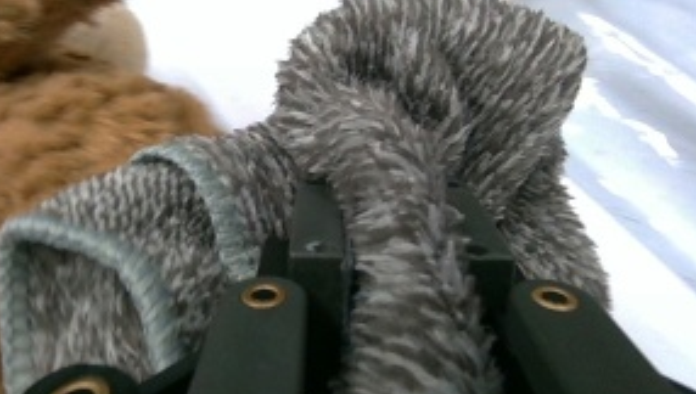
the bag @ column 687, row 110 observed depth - 27.0 cm.
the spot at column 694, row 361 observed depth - 19.9 cm.
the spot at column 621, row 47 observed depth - 30.3 cm.
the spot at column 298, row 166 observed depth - 10.7 cm.
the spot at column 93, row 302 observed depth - 9.4 cm.
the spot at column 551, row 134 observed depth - 11.8 cm.
